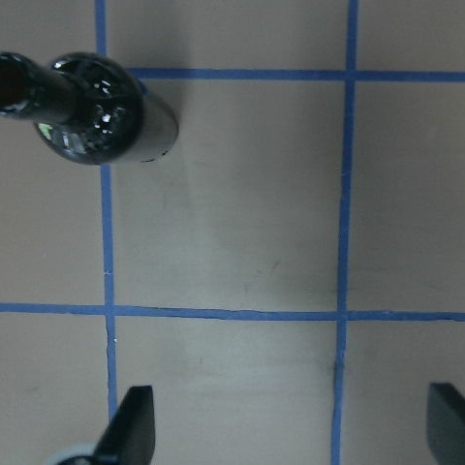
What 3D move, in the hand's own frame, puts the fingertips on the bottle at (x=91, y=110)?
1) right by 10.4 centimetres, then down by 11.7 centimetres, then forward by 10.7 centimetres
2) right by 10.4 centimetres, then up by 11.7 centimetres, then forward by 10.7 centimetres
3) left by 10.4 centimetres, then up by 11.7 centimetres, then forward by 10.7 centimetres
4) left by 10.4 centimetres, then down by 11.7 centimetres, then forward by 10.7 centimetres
3
